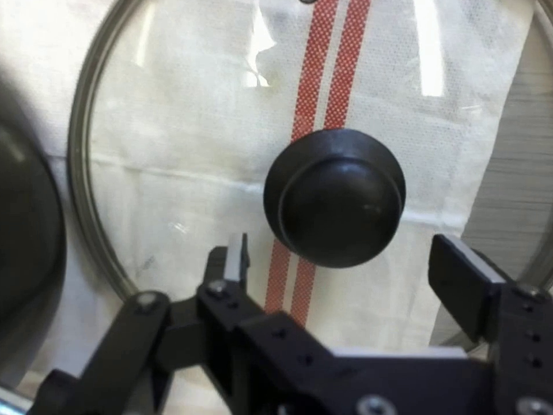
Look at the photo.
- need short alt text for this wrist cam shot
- Gripper over a glass lid on a striped cloth
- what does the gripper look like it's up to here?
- It seems to be moving in to grab a glass lid by its knob.
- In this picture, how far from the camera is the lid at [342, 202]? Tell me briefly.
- The camera is 158 millimeters from the lid at [342, 202].
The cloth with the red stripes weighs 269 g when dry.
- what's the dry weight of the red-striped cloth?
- 269 g
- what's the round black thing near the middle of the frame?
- It's the knob on a clear glass lid.
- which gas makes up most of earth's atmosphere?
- Nitrogen
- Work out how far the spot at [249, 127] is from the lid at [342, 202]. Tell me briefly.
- Looks like 72 millimeters.
